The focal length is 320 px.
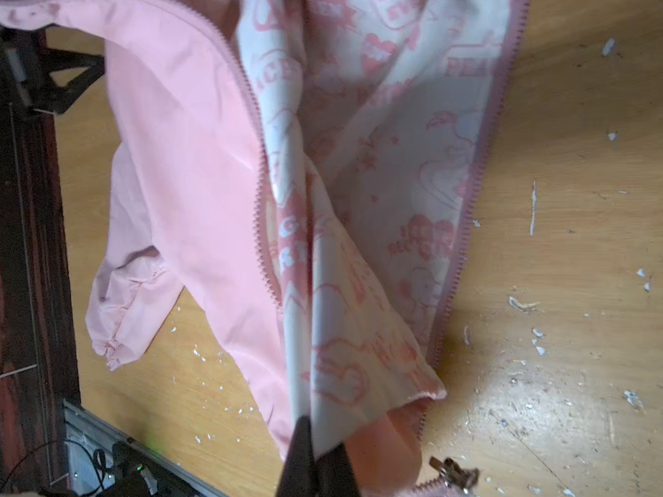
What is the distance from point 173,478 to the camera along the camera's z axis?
0.433 m

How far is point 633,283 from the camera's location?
0.191m

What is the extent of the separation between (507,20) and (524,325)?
179 mm

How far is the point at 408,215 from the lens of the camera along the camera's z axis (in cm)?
23.4

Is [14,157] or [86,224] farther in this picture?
[14,157]

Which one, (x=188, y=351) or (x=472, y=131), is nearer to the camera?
(x=472, y=131)

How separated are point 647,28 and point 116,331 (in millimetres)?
606

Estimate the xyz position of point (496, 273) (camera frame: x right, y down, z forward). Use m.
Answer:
(0.110, 0.015, 0.223)

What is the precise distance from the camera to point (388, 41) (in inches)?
8.82

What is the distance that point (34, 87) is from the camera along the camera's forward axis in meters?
0.275

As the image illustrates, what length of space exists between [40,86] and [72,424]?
0.624 m

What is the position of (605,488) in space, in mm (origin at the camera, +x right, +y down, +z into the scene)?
(165, 136, 205)

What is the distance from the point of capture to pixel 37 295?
1.923ft

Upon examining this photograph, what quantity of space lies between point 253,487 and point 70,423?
795 millimetres

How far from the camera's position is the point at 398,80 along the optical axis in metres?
0.227

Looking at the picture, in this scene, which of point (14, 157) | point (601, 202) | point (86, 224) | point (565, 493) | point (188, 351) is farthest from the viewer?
point (14, 157)

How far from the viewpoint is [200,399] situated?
40.0 centimetres

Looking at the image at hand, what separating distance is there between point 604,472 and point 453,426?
0.279 feet

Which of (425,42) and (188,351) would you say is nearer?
(425,42)

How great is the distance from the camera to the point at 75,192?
0.529 metres

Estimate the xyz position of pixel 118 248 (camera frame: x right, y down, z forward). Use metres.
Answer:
(-0.283, 0.000, 0.412)

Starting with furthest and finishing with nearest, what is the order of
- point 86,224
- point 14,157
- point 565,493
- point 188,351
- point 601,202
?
1. point 14,157
2. point 86,224
3. point 188,351
4. point 565,493
5. point 601,202

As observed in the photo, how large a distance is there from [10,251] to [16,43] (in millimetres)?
486
